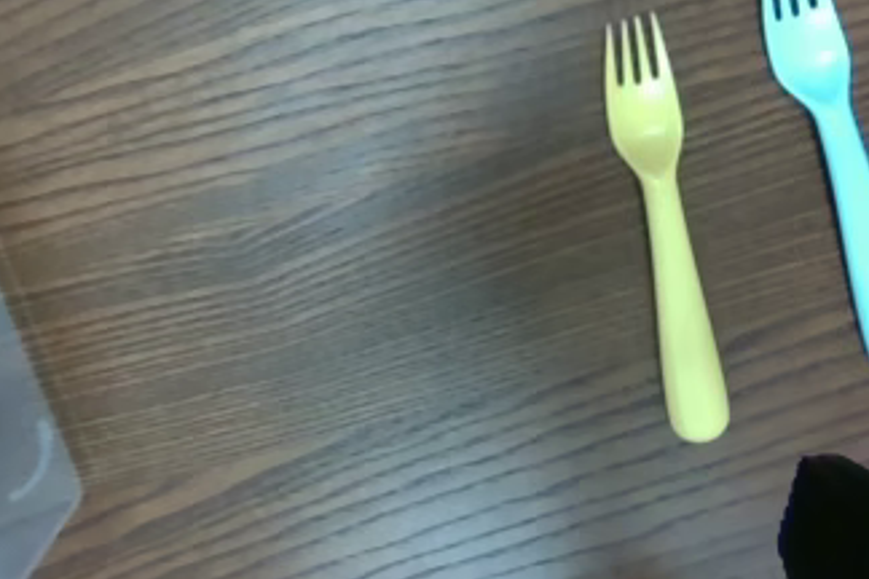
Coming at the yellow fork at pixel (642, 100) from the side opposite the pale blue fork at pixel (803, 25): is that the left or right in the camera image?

left

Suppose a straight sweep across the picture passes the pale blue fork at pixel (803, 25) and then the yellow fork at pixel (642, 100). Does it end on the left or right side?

left

